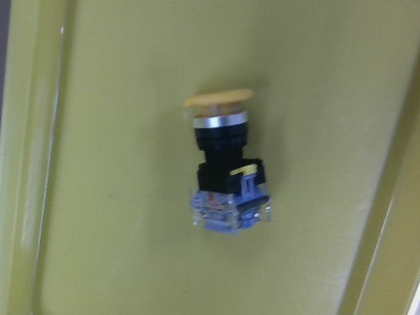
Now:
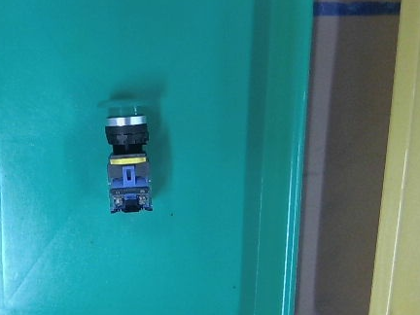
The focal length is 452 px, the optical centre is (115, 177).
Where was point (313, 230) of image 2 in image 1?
out of view
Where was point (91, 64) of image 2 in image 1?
out of view
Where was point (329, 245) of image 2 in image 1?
out of view
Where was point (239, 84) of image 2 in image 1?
out of view
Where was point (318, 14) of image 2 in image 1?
out of view
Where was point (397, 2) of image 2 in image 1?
out of view
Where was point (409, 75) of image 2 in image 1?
[28, 24]
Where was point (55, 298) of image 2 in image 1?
out of view
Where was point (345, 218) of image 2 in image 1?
out of view
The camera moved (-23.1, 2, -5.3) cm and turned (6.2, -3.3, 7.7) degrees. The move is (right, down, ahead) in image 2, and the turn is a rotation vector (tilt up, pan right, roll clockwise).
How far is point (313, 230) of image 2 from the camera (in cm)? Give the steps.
In image 1: out of view, so can't triangulate
Estimated depth ≈ 34.1 cm
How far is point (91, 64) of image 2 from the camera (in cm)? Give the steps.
In image 1: out of view, so can't triangulate
Estimated depth ≈ 32.7 cm
